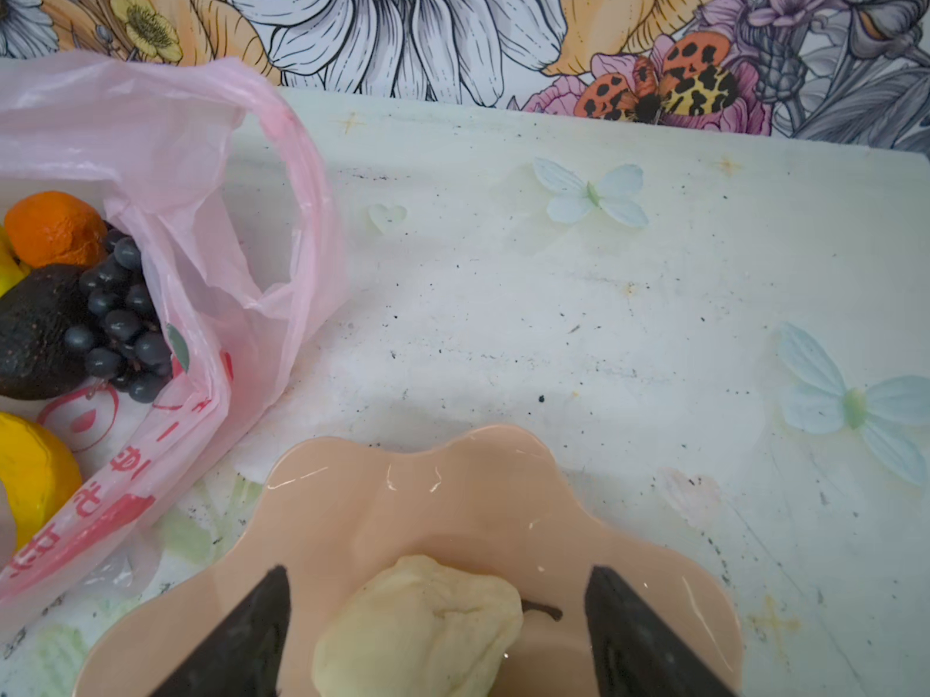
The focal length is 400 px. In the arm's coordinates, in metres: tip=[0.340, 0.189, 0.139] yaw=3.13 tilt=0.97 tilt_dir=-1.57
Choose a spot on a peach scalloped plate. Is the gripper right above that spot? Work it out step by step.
Peach scalloped plate: at (476, 504)
Spot straight below the gripper: (437, 595)
Offset right in the picture ≈ 0.019 m
Offset up in the picture ≈ 0.035 m
Picture right, in the arm's axes = (cos(yaw), sin(yaw)) = (cos(3.13), sin(3.13)) = (-1.000, 0.012)
Picture up, in the arm's axes = (-sin(yaw), cos(yaw)) = (-0.012, -1.000)
Move = offset right * picture right + offset up * picture up = 0.019 * (-1.000, 0.012) + 0.035 * (-0.012, -1.000) = (-0.019, -0.035) m
New position = tip + move = (0.340, 0.189) + (-0.019, -0.035) = (0.321, 0.154) m
Length of the move = sqrt((-0.019)^2 + (-0.035)^2) = 0.040 m
Lined up (within 0.02 m)? 0.040 >= 0.02, so no
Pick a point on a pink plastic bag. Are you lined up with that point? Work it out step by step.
Pink plastic bag: at (130, 127)
Spot straight below the gripper: (437, 595)
Offset right in the picture ≈ -0.138 m
Offset up in the picture ≈ 0.174 m
Picture right, in the arm's axes = (cos(yaw), sin(yaw)) = (cos(3.13), sin(3.13)) = (-1.000, 0.012)
Picture up, in the arm's axes = (-sin(yaw), cos(yaw)) = (-0.012, -1.000)
Move = offset right * picture right + offset up * picture up = -0.138 * (-1.000, 0.012) + 0.174 * (-0.012, -1.000) = (0.136, -0.176) m
New position = tip + move = (0.340, 0.189) + (0.136, -0.176) = (0.476, 0.013) m
Length of the move = sqrt(0.136^2 + (-0.176)^2) = 0.222 m
Lined up (within 0.02 m)? 0.222 >= 0.02, so no
